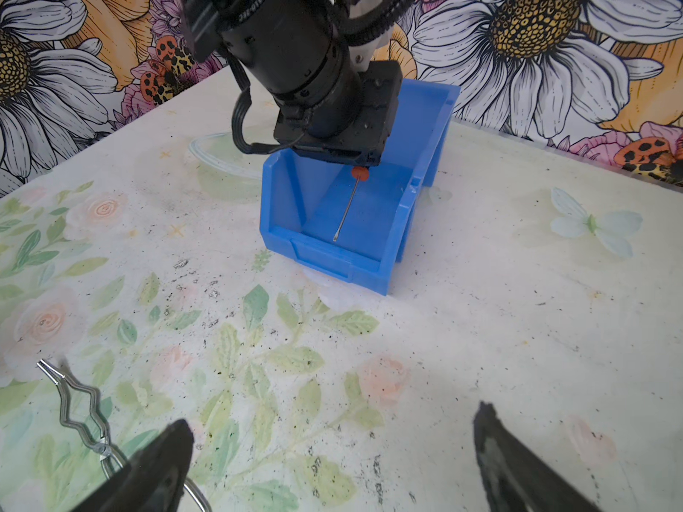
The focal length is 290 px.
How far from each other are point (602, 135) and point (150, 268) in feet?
2.17

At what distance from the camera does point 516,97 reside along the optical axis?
474 mm

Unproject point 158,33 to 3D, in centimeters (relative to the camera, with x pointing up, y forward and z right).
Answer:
(43.6, 60.7, -38.5)

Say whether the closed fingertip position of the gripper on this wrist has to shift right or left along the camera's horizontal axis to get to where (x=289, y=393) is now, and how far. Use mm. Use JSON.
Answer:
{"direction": "left", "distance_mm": 47}

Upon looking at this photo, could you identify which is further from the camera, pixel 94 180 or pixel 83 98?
pixel 83 98

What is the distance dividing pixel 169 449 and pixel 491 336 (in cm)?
29.8

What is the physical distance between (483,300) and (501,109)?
34.7 centimetres

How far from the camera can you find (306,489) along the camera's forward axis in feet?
0.75

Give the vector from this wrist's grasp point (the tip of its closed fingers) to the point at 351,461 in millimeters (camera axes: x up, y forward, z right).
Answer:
(-110, 146, 12)

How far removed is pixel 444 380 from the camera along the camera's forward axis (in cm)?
27.2

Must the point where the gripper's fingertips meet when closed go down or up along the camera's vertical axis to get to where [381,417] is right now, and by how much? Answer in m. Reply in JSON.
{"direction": "down", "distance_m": 0.084}

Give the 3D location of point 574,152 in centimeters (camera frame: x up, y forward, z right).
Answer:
(15.3, 47.4, 37.1)

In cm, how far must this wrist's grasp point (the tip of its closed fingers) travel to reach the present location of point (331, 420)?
18.7

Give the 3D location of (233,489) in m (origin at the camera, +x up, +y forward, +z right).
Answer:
(-0.184, 0.230, -0.091)

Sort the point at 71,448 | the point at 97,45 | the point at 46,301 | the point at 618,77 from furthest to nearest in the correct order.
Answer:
1. the point at 97,45
2. the point at 618,77
3. the point at 46,301
4. the point at 71,448

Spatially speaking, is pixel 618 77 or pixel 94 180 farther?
pixel 94 180

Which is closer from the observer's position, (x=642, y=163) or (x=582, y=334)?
(x=582, y=334)

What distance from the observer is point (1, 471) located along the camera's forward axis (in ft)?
0.80

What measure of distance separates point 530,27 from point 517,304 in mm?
363

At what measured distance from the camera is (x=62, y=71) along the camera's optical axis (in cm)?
51.1

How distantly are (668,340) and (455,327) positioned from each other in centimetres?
20.1

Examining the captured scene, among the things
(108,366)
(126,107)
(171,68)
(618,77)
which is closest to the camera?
(108,366)

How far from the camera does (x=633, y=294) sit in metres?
0.31

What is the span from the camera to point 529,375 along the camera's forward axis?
27.2 centimetres

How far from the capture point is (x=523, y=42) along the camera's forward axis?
42.7cm

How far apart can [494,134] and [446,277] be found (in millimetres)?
287

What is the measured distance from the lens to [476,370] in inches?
10.89
